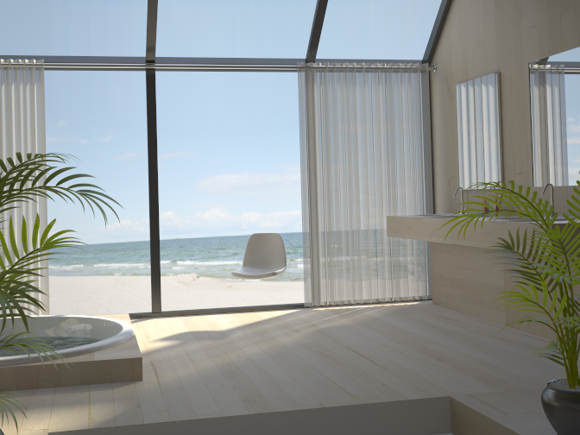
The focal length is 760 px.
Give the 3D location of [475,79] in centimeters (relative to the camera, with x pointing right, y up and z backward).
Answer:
(146, 109, -603)

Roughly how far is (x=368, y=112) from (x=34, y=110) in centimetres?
278

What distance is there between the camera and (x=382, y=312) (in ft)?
20.7

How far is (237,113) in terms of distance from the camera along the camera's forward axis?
16.7 m

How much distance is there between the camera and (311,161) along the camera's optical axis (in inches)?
257

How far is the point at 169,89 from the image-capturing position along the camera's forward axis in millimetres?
16435

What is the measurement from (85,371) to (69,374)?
0.08m

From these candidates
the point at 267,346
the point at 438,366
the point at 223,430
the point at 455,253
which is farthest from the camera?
the point at 455,253

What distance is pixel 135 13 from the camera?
16.2m

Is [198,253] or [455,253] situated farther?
[198,253]

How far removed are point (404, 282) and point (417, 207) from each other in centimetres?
66

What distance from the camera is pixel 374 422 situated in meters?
3.59

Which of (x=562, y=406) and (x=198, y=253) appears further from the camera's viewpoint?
(x=198, y=253)

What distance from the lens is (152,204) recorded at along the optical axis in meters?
6.27

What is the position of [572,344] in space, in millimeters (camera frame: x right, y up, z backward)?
(1074, -482, -2979)

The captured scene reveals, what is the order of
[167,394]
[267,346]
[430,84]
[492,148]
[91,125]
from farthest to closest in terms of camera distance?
[91,125] → [430,84] → [492,148] → [267,346] → [167,394]

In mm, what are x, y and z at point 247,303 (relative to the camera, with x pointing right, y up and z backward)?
(-938, -1871, -16792)

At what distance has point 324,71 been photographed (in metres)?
6.53

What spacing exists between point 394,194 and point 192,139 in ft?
34.2

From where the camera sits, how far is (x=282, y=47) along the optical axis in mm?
16680

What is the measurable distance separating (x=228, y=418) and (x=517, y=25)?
3575mm

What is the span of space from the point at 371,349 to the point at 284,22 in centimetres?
1292

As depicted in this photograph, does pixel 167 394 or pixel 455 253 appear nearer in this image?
pixel 167 394
